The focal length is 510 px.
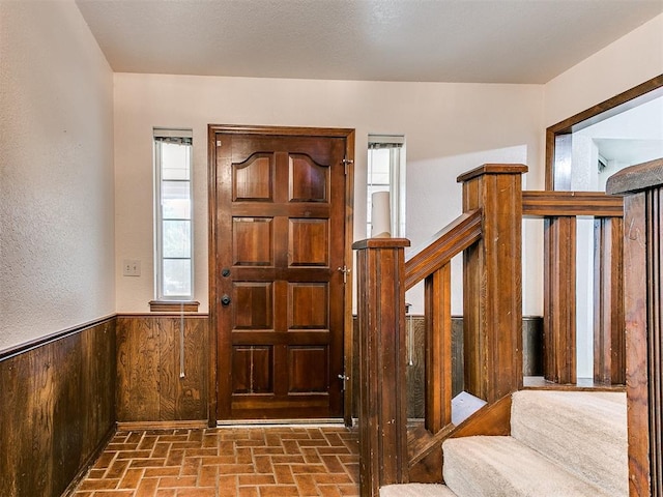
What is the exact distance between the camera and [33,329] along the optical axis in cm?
212

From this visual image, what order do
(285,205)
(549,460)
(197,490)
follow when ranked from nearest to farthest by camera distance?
(549,460) → (197,490) → (285,205)

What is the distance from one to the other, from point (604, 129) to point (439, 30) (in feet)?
5.92

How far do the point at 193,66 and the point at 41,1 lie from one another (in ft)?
4.41

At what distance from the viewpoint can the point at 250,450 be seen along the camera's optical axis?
10.4 feet

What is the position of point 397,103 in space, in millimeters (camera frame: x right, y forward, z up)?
(491, 3834, 1086)

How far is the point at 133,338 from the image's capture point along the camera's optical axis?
11.8 feet

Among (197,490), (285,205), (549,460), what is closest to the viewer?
(549,460)

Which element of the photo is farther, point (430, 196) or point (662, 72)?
point (430, 196)

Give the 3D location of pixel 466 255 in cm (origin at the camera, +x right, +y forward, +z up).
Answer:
(56, 212, -3)

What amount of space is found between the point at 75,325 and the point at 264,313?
1.36 metres

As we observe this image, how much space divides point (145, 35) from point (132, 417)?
251cm

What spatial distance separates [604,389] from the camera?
1955 millimetres

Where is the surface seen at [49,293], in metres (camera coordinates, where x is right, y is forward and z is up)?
(-1.26, 2.30, -0.20)

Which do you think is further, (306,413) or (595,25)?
(306,413)

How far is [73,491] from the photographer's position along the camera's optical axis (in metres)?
2.58

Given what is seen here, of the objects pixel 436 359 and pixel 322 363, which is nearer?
pixel 436 359

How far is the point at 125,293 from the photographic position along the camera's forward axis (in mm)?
3609

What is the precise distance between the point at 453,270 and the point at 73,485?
277 centimetres

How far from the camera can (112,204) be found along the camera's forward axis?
3.52m

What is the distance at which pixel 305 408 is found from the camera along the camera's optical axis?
3750 mm

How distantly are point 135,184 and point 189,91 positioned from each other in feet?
2.52

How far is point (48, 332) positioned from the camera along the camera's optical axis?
227cm
